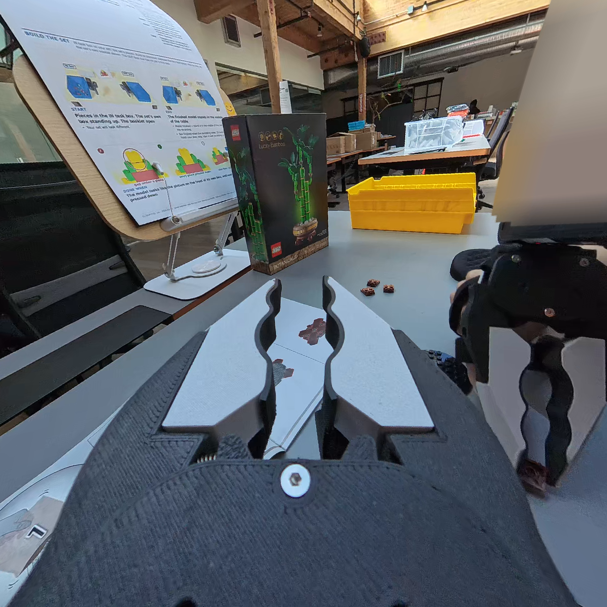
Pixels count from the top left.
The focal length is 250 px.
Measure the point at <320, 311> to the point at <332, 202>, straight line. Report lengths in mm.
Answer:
A string stretched from the point at <320, 311> to the point at <332, 202> would measure 4632 millimeters.
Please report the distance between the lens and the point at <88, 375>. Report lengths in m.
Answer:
Along the camera's viewing axis, the point at <88, 375> is 0.333 meters out.
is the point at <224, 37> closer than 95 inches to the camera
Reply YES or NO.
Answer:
NO
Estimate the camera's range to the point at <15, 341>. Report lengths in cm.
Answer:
The depth of the point at <15, 341> is 93.9 centimeters.
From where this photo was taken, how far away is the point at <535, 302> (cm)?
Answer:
In this image, the depth of the point at <535, 302> is roughly 17.5 centimeters.
